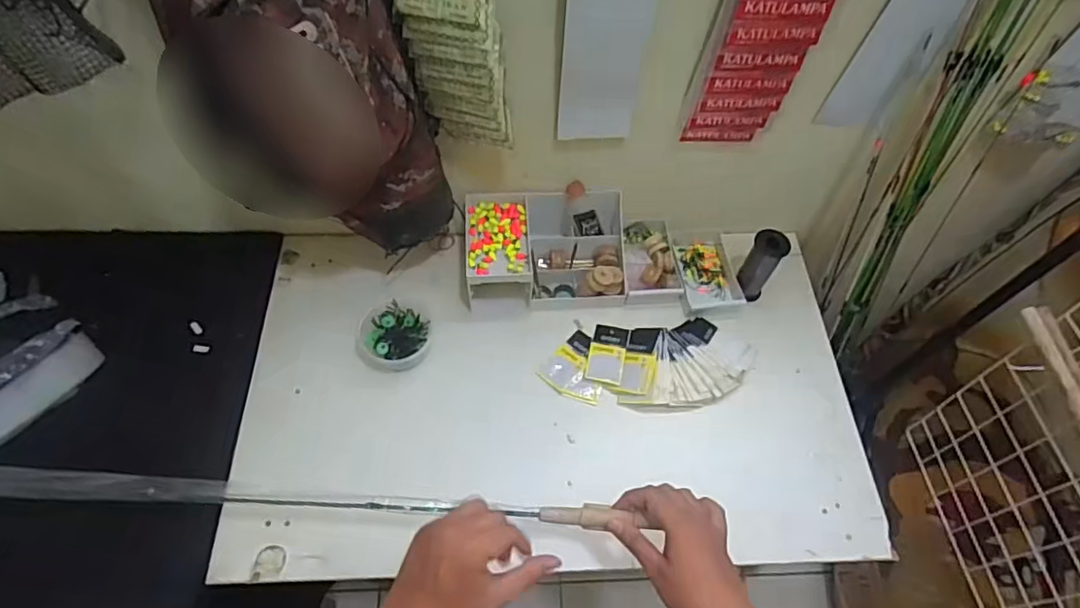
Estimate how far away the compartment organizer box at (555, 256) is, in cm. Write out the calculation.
Edges: (464, 248), (622, 248)
Actual size ≈ 23.1 cm
Size in pixels = 622 − 464 = 158 px
Focal length ≈ 590 px
Depth = focal length × actual size ÷ size in pixels = 590 × 23.1 ÷ 158 = 86.3 cm
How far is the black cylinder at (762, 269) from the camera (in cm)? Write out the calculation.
Edges: (785, 235), (744, 297)
Actual size ≈ 10.8 cm
Size in pixels = √((785 − 744)² + (297 − 235)²) = 74 px
Depth = focal length × actual size ÷ size in pixels = 590 × 10.8 ÷ 74 = 86.1 cm
